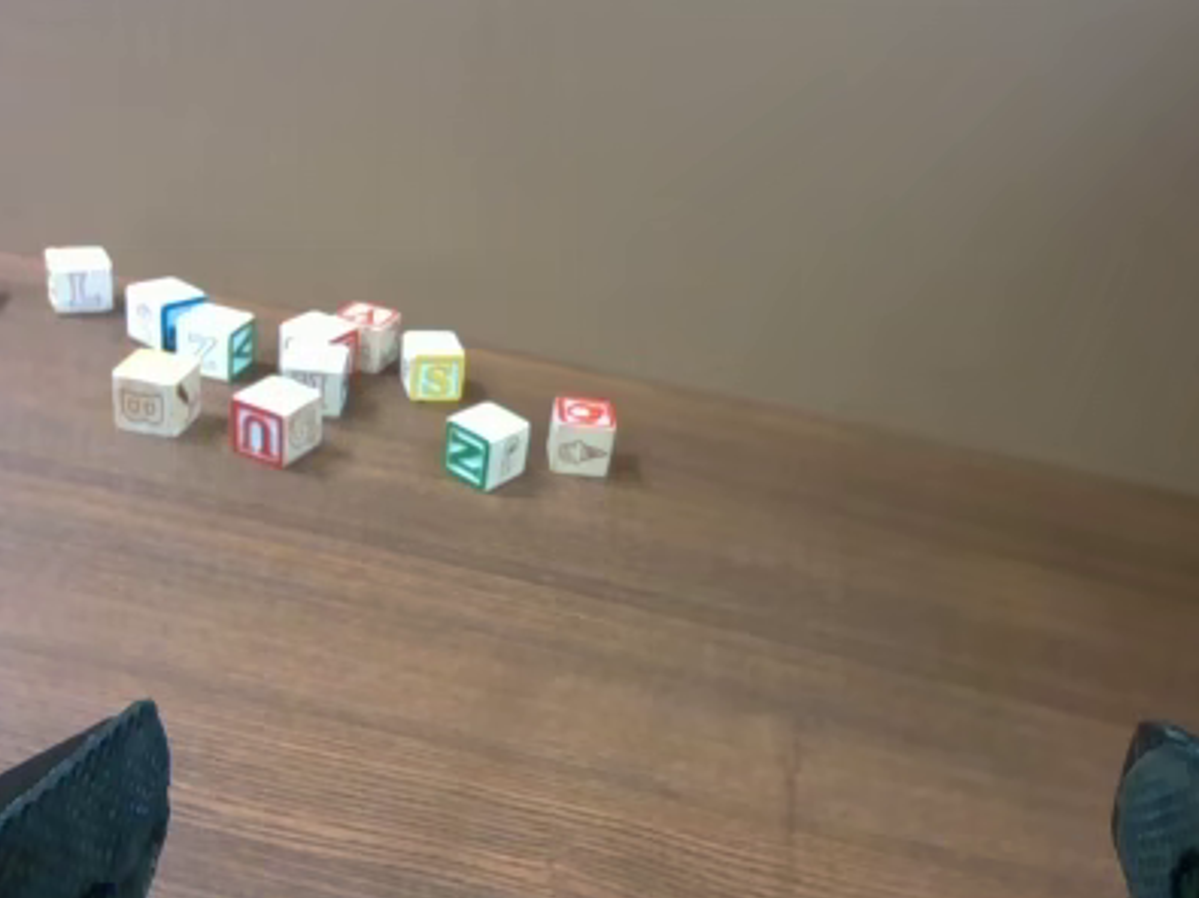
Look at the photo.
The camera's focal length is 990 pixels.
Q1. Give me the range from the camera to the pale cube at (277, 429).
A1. 17.8 inches.

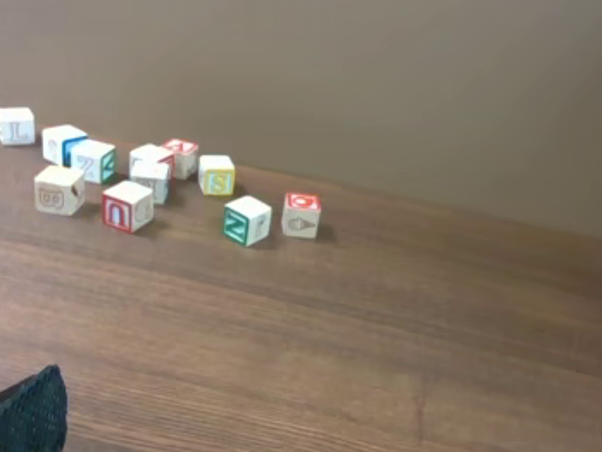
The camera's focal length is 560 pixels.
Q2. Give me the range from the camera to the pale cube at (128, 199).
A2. 17.8 inches.

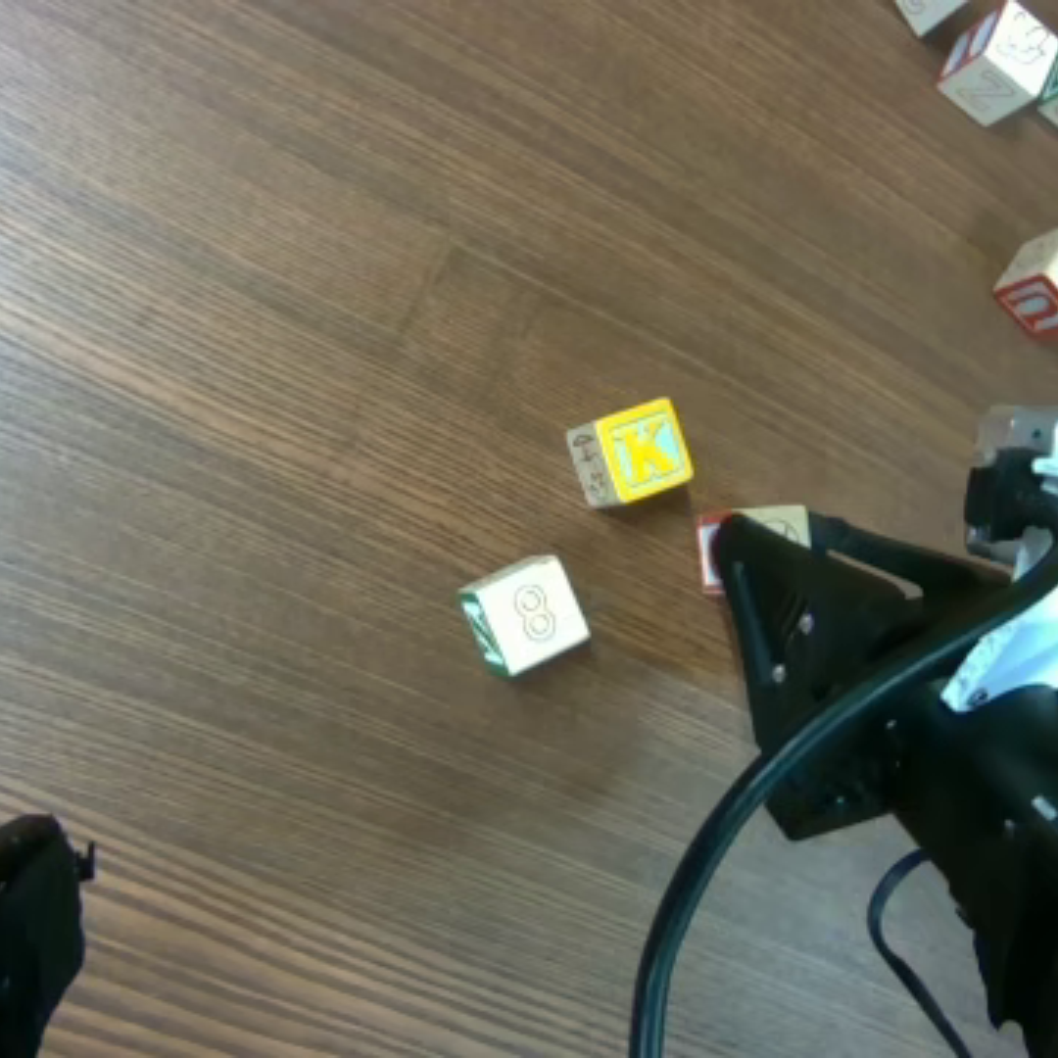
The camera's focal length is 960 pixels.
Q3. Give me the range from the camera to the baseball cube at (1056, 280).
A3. 15.0 inches.

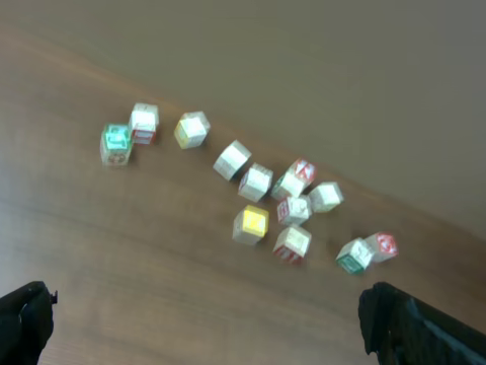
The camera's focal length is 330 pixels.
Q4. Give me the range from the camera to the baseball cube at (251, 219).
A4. 15.6 inches.

